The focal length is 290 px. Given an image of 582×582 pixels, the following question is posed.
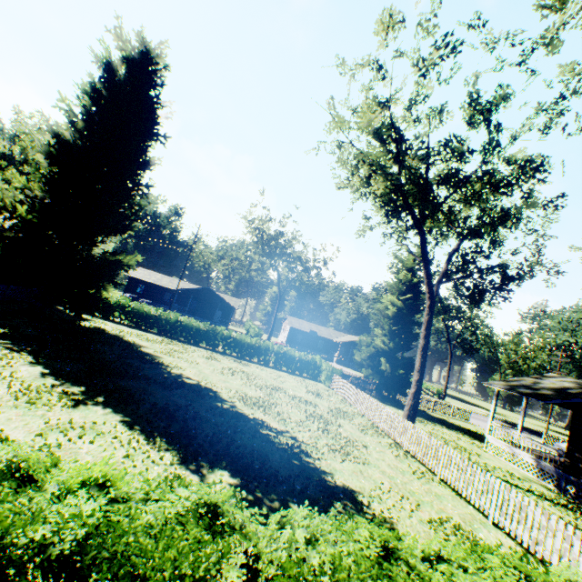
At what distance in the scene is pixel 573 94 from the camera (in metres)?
12.1

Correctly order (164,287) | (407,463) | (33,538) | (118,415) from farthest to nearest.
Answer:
(164,287), (407,463), (118,415), (33,538)

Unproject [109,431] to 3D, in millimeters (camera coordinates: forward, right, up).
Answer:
(7711, -4807, -3723)

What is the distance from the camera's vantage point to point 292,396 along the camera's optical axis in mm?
18031

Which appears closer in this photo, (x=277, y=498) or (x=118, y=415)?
(x=277, y=498)

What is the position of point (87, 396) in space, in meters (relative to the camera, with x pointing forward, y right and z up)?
(9.43, -6.59, -3.43)

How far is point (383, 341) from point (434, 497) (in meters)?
20.3

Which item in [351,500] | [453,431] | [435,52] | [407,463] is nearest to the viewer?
[351,500]

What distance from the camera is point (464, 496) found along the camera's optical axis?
10.5 meters

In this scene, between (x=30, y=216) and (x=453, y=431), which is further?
(x=453, y=431)

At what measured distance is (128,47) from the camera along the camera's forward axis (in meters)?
18.9

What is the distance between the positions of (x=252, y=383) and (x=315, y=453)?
28.6ft

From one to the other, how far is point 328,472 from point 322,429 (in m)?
4.08

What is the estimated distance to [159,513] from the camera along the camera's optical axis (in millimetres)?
3146

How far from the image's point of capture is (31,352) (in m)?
11.7

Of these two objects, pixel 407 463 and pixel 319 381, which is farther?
pixel 319 381

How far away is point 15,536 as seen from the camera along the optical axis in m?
2.61

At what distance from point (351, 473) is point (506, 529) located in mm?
4746

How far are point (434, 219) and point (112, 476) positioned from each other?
18576mm

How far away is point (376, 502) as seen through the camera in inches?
333

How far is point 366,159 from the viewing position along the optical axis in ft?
59.0

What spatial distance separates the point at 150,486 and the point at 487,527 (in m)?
10.8

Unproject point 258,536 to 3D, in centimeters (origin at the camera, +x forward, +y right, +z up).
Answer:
(330, -37, -278)
